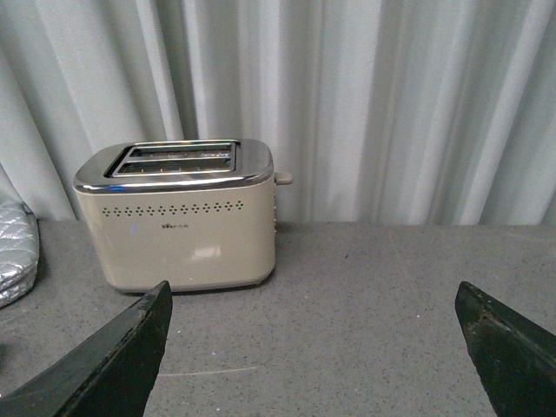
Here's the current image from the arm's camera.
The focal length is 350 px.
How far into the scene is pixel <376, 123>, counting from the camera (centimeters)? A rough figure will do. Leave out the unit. 59
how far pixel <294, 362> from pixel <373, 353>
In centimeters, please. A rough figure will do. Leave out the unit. 10
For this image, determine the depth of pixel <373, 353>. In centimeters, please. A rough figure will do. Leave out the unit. 41
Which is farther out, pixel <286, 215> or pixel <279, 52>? pixel <286, 215>
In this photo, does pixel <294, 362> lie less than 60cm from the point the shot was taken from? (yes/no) yes
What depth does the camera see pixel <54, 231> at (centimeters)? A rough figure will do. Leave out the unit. 65
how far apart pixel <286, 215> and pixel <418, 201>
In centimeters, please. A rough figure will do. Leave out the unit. 26
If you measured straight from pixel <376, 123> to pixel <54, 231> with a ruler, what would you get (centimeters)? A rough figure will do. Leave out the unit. 62
